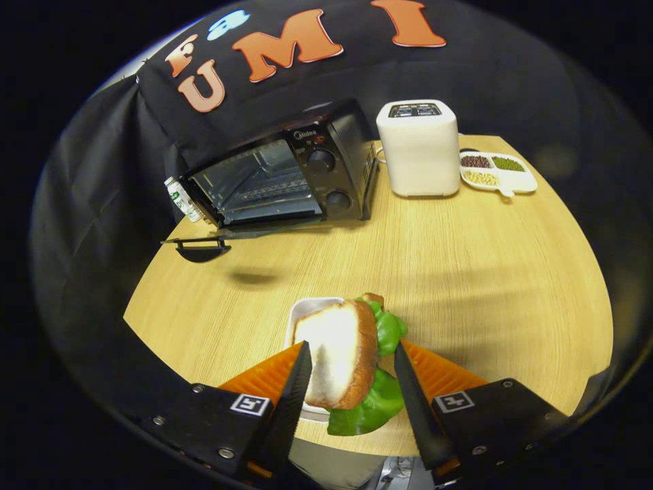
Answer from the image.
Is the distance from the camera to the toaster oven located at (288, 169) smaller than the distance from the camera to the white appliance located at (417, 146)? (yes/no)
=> no
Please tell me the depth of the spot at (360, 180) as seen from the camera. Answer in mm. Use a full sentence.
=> The camera is separated from the spot at (360, 180) by 320 millimeters.
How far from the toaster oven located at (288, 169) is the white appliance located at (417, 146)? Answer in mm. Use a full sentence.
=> From the white appliance located at (417, 146) to the toaster oven located at (288, 169) it is 305 millimeters.
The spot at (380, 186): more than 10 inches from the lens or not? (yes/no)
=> yes
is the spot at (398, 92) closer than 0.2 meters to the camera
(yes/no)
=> no
